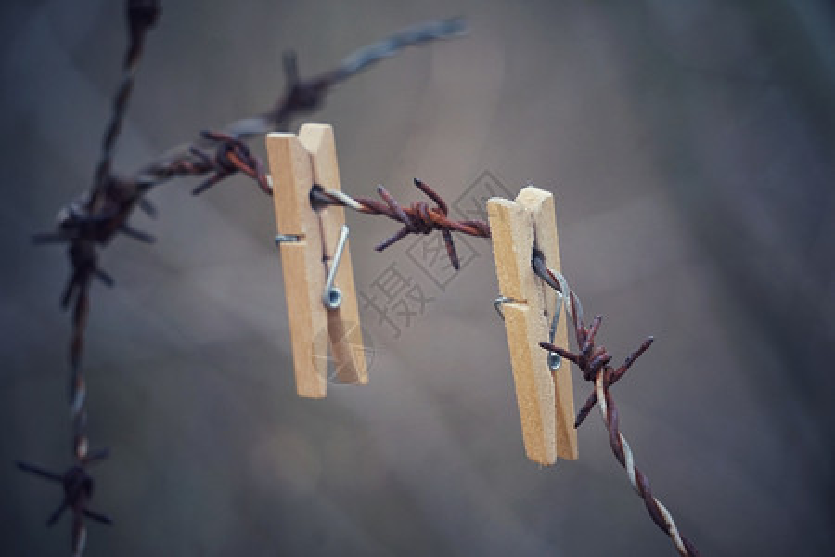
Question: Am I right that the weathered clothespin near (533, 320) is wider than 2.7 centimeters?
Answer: No.

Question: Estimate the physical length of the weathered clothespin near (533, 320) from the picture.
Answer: It comes to about 7.0 centimeters.

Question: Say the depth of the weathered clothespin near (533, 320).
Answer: Looks like 31.5 centimeters.

